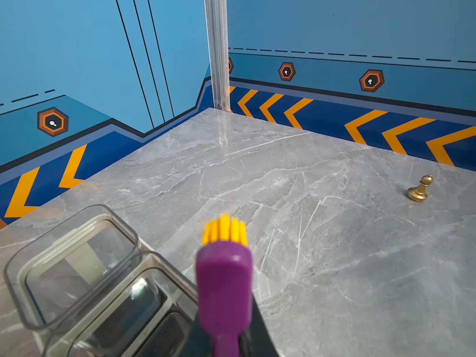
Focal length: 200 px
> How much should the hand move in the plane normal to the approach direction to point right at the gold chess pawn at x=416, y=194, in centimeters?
You'd move 29.9 cm right and 8.1 cm down.
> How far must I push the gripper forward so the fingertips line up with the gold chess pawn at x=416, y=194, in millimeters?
The gold chess pawn at x=416, y=194: 209 mm.
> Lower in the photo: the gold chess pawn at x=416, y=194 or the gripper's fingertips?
The gripper's fingertips are lower in the photo.
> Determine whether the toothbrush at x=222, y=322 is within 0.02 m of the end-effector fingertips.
no
